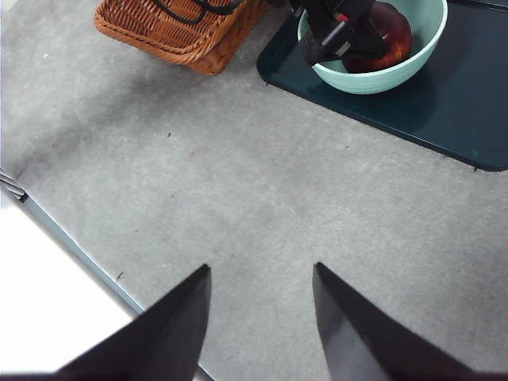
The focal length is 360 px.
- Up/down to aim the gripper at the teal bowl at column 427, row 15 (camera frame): Up
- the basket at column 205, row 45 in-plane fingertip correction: 0.054m to the left, 0.076m up
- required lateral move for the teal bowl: Right
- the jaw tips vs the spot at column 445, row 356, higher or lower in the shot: Higher
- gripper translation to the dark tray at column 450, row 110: 0.161m to the right, 0.024m up, 0.205m forward
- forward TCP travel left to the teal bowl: 0.236m
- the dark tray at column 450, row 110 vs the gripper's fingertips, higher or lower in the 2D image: Higher
